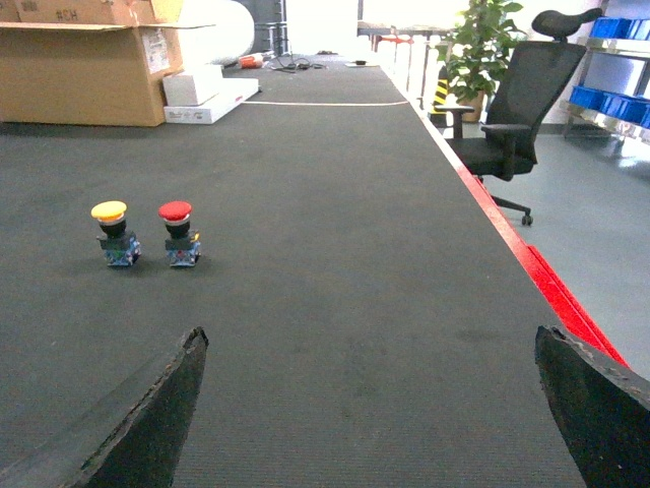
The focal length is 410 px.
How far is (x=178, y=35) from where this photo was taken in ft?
3.88

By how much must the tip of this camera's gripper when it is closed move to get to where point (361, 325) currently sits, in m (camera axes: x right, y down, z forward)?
(0.020, 0.052, 0.324)

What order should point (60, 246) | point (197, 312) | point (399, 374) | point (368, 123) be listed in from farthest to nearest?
point (368, 123)
point (60, 246)
point (197, 312)
point (399, 374)

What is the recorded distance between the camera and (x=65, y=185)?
759 mm

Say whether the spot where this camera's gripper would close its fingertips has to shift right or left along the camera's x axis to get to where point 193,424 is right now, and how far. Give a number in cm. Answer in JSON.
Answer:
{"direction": "left", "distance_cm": 11.9}

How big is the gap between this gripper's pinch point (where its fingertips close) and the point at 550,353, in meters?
0.04

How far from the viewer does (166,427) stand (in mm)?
81

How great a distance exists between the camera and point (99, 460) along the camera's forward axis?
6.1 cm

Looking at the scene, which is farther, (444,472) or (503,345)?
(503,345)

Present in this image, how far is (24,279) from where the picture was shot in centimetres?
48.9

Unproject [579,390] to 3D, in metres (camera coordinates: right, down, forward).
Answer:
(0.051, 0.029, 0.085)

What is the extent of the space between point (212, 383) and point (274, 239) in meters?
0.27

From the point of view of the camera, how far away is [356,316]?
0.44 meters

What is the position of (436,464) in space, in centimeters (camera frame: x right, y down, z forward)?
(7.5, 15.4, 29.8)

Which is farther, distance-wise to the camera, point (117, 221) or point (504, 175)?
point (504, 175)

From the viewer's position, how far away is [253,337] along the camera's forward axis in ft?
1.34

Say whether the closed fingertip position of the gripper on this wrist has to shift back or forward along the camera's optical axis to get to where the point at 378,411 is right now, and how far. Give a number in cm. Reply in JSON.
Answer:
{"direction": "forward", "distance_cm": 23.5}

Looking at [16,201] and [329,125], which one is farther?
[329,125]

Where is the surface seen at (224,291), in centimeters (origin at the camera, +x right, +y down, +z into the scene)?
(-12.5, 4.4, 47.3)

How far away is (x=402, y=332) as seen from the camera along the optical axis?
1.368ft

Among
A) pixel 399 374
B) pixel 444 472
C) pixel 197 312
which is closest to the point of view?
pixel 444 472

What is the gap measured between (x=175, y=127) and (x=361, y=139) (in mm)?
506

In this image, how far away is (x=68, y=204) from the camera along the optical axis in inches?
26.99

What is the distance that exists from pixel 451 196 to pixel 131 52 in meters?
0.86

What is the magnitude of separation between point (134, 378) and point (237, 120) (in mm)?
1199

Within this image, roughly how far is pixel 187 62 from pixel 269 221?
92.3 cm

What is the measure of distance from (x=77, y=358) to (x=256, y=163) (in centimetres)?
58.1
